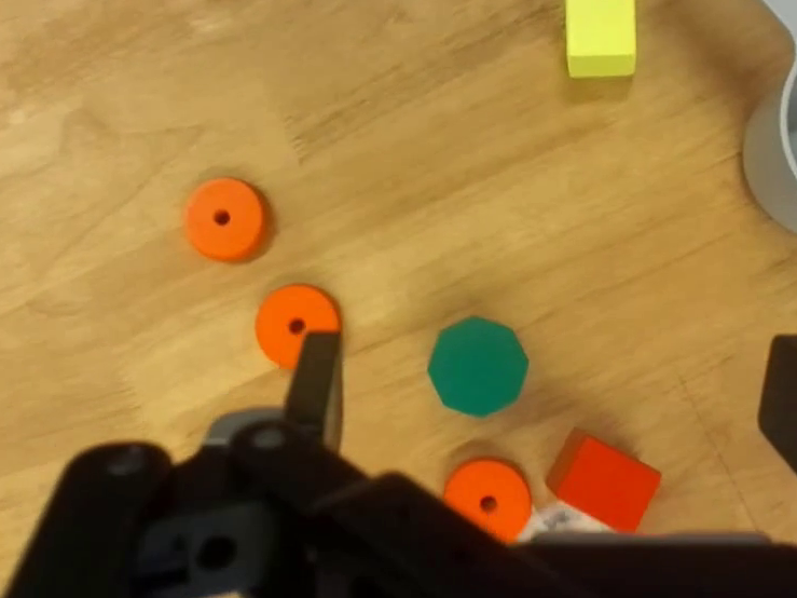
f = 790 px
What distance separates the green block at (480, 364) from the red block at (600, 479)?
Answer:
The distance is about 0.064 meters.
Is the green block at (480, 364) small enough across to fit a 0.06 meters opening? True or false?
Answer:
True
